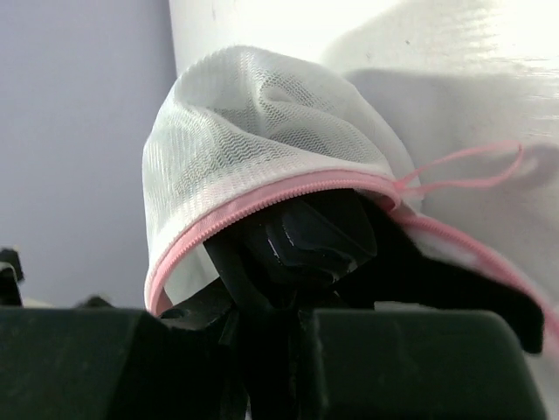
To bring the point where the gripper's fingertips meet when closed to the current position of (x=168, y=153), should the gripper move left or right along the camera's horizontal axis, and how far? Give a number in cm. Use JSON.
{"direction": "left", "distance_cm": 3.2}

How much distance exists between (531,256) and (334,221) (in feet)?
0.24

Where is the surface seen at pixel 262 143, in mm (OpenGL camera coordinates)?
(-7, 18, -96)

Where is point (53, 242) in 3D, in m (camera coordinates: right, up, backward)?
(-0.395, -0.059, -0.576)

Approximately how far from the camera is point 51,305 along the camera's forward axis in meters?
0.60

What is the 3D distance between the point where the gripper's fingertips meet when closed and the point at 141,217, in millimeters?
550

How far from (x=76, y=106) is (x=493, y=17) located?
0.59 metres

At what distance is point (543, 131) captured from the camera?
0.341ft

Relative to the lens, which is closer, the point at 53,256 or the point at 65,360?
the point at 65,360

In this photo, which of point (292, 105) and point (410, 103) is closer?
point (292, 105)

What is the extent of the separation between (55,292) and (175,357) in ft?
2.28

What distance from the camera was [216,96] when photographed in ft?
0.37

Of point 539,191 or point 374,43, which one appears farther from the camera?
point 374,43

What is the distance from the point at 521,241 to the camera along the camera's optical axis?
116 millimetres

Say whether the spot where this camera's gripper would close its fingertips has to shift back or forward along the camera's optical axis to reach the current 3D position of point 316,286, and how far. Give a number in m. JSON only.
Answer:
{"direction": "back", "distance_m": 0.059}

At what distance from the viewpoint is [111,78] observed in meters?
0.54

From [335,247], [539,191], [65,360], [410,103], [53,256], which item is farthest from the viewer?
[53,256]

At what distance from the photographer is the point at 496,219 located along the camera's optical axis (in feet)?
0.40

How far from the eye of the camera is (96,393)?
0.096 feet

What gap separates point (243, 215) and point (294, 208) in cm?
1.3

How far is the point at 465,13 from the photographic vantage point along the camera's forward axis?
119 mm

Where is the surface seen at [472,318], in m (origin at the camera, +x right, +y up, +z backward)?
(0.018, -0.011, -0.034)

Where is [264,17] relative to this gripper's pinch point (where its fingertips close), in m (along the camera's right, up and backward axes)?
(-0.011, 0.156, -0.097)

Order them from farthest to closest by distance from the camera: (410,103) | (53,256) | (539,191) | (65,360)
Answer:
(53,256), (410,103), (539,191), (65,360)

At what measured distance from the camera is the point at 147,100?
0.58 metres

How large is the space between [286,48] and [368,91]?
0.09m

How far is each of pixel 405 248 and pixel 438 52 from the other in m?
0.08
